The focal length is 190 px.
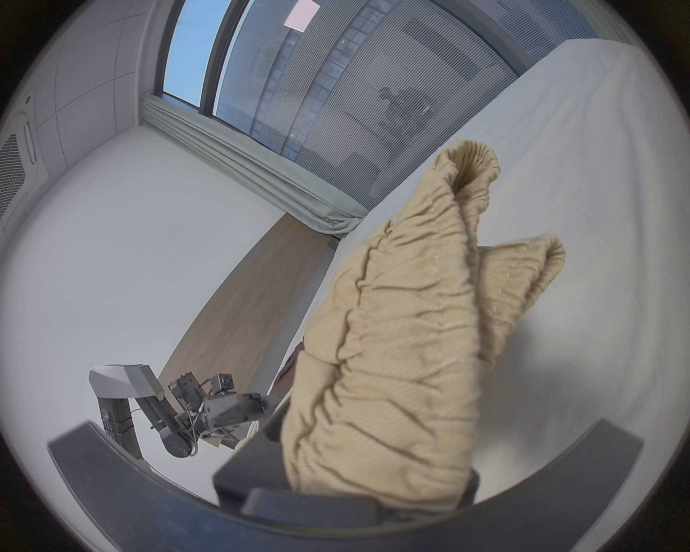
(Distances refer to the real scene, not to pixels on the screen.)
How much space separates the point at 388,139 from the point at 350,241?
0.660 metres

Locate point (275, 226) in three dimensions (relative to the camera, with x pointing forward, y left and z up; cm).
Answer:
(121.6, 47.1, 34.6)

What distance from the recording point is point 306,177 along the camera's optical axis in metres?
1.126

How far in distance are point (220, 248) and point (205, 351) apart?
1.983 feet

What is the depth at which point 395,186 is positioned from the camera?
3.730 feet

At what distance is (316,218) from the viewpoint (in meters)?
1.246

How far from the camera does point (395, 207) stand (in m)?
0.763

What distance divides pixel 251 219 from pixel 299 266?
1.613 feet

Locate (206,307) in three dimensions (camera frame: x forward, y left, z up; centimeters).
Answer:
(82.2, 70.9, -15.7)

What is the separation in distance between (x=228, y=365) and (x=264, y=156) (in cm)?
125.8

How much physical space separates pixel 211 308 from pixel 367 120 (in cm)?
135.3

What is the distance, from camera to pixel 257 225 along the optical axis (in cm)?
119.3

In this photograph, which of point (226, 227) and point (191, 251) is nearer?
point (191, 251)

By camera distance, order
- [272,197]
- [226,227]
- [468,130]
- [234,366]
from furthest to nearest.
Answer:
[272,197]
[226,227]
[234,366]
[468,130]

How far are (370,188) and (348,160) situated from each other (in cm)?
24.0

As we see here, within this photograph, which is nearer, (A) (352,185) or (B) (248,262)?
(B) (248,262)

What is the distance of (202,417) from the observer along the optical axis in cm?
21.6

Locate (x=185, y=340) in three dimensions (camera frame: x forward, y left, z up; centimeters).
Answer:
(70.8, 76.8, -30.6)

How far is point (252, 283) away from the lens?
3.243 feet

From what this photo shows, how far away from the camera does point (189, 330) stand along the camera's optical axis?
0.738 m

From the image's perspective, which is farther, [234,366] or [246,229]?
[246,229]

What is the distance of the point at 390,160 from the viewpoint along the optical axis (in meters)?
1.024

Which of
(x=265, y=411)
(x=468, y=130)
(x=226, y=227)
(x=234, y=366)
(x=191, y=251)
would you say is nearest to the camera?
(x=265, y=411)
